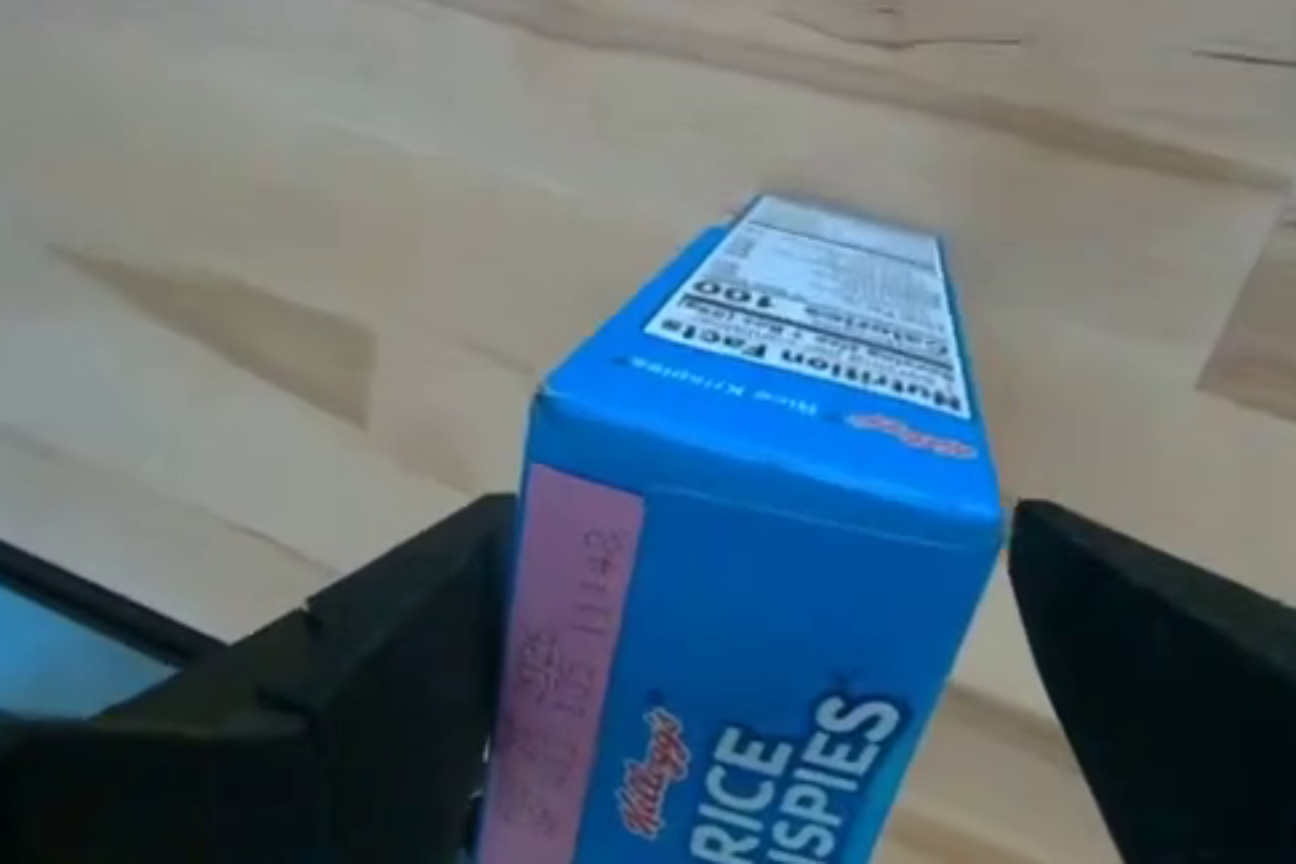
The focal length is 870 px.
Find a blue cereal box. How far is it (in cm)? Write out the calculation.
Position in the image: (761, 540)
Edge pixels: (523, 520), (986, 575)
Size in pixels = √((986 − 523)² + (575 − 520)²) = 466 px
True size ≈ 4.3 cm
Distance from the camera = focal length × true size ÷ size in pixels = 870 × 4.3 ÷ 466 = 8.0 cm
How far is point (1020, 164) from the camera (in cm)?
17.3
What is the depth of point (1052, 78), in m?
0.166
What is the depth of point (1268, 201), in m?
0.162
